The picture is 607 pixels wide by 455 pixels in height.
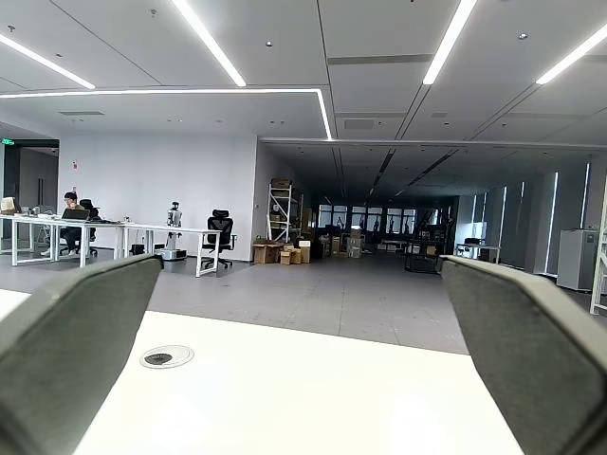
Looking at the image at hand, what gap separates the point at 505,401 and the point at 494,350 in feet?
0.037

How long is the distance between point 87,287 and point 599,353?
0.093m

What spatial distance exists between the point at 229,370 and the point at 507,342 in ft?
1.050

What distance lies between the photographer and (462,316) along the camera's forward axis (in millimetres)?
84

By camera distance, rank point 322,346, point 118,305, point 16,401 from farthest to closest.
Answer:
point 322,346, point 118,305, point 16,401

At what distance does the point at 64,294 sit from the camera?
55mm

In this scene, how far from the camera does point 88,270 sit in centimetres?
6.2

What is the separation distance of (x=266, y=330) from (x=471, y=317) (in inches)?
16.23

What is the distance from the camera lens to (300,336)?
446mm

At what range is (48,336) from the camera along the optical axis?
0.050 m

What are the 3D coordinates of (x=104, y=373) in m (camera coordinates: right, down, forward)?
(-0.046, 0.030, 0.067)

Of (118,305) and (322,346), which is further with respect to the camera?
(322,346)

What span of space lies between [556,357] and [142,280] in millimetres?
100

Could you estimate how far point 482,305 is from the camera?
73mm

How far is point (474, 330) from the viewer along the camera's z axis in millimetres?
77

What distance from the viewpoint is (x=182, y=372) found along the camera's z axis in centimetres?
32.0

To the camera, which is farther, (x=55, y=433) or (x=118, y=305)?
(x=118, y=305)

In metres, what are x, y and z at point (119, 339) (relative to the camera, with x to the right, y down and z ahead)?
(-0.047, 0.025, 0.074)

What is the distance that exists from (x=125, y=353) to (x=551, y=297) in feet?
0.332

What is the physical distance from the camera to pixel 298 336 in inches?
17.38

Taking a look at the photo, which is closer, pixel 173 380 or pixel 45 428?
pixel 45 428

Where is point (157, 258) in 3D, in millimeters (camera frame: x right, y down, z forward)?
(-48, 5, 96)

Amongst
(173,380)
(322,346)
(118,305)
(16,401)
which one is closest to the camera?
(16,401)
